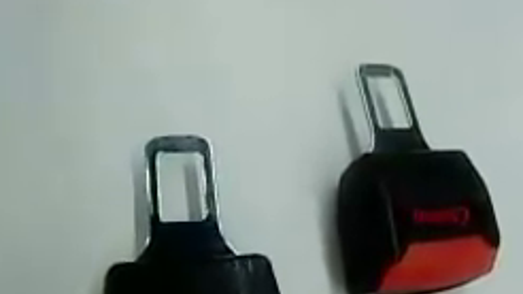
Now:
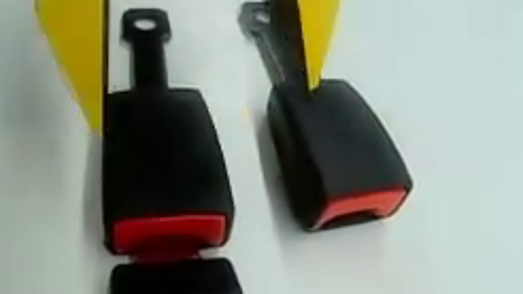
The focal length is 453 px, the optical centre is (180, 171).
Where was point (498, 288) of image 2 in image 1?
[461, 4]
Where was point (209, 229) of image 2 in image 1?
out of view
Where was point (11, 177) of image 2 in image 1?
out of view
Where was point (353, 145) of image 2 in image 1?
out of view
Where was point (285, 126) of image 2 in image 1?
out of view
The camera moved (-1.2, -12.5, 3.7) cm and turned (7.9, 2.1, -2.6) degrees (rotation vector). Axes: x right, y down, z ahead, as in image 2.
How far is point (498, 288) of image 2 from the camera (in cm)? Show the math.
Same point in image 1: (461, 4)
Lens distortion: too large to triangulate
Depth by eye ≈ 19.9 cm
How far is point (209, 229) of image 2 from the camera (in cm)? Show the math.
Same point in image 1: out of view, so can't triangulate
Depth by eye ≈ 17.5 cm
